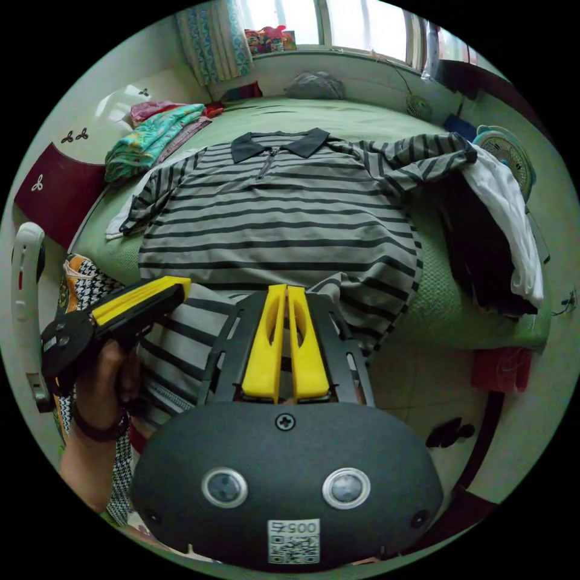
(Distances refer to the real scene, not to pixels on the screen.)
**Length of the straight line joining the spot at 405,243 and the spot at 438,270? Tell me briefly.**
Estimated: 6.2 centimeters.

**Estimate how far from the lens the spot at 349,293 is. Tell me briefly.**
The camera is 18.7 centimeters from the spot at 349,293.

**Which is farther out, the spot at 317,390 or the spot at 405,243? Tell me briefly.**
The spot at 405,243 is the more distant one.

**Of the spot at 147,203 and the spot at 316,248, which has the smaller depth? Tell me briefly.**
The spot at 316,248 is closest.

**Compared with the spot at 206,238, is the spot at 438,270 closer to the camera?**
yes

